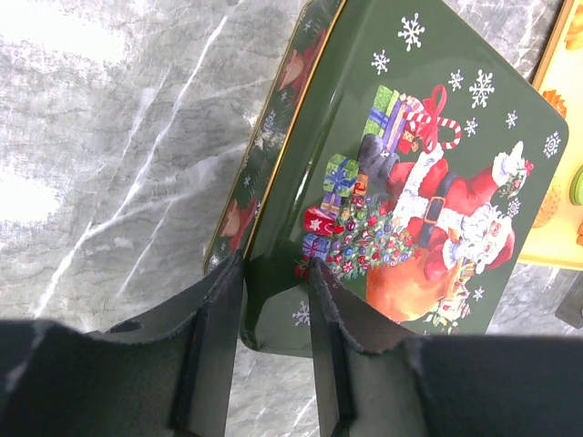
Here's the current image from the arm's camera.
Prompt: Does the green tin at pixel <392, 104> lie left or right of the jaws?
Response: In this image, the green tin at pixel <392, 104> sits on the gripper's right.

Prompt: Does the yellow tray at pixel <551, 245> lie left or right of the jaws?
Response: In this image, the yellow tray at pixel <551, 245> sits on the gripper's right.

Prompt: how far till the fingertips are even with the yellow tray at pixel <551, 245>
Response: In the gripper's forward direction, the gap from the tips to the yellow tray at pixel <551, 245> measures 12.8 centimetres.

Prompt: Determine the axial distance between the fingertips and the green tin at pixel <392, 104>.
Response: The axial distance from the jaws to the green tin at pixel <392, 104> is 5.1 centimetres.

